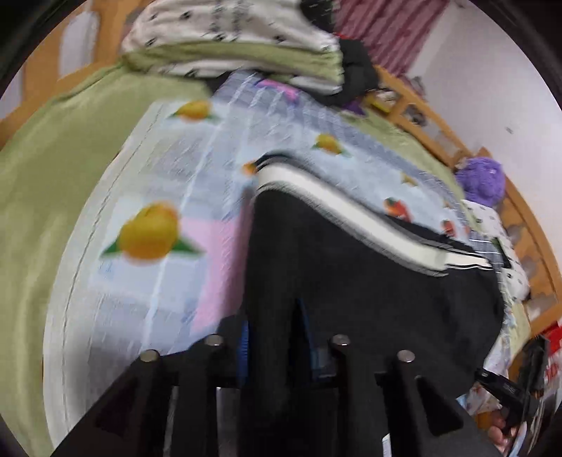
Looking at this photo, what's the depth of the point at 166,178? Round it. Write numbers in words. Twenty centimetres.
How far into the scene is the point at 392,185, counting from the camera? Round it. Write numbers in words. Forty centimetres.
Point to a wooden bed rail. 432,120
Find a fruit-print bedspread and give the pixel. 169,197
